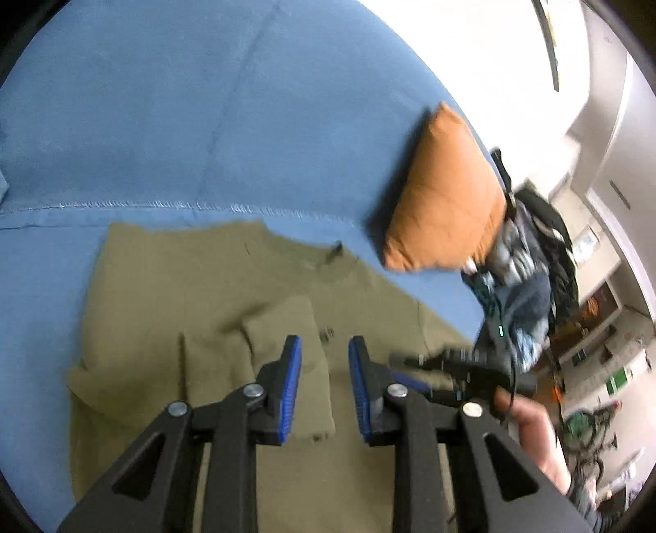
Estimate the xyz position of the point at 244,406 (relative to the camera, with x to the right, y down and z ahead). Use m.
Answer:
(-0.024, 0.040, 0.068)

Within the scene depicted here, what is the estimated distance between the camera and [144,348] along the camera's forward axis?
0.573 feet

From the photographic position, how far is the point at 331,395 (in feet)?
0.85

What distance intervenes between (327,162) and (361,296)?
0.774 ft

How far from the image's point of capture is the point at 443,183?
0.47m

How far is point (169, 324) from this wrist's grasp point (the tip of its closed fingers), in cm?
16.1

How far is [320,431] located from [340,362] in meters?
0.09

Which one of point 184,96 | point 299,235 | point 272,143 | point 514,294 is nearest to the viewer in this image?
point 184,96

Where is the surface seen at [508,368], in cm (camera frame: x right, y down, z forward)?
(20.7, 10.2, 21.1)

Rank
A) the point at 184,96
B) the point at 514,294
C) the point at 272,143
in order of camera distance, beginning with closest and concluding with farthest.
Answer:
the point at 184,96, the point at 272,143, the point at 514,294

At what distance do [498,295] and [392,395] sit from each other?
991mm

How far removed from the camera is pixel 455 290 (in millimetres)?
675

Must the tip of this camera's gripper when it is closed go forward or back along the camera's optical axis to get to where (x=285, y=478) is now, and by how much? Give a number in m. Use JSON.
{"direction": "forward", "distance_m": 0.043}

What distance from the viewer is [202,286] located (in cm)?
24.5

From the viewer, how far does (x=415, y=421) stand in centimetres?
6.1

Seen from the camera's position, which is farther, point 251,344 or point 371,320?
point 371,320

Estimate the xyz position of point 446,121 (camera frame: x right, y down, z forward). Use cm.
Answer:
(26.1, -33.1, 41.3)

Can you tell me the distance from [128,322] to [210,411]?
0.583 ft

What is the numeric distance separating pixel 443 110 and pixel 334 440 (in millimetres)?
615

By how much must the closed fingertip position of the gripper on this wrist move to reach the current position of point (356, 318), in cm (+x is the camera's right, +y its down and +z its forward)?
(4.9, 2.4, 22.8)

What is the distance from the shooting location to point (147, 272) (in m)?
0.22

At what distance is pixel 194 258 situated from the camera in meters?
0.26

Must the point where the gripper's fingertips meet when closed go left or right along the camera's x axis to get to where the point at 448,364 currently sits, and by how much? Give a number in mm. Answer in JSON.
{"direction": "right", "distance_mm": 153}

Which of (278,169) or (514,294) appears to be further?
(514,294)

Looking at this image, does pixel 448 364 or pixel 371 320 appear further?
pixel 371 320

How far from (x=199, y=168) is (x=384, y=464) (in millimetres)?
448

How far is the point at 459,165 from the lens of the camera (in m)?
0.45
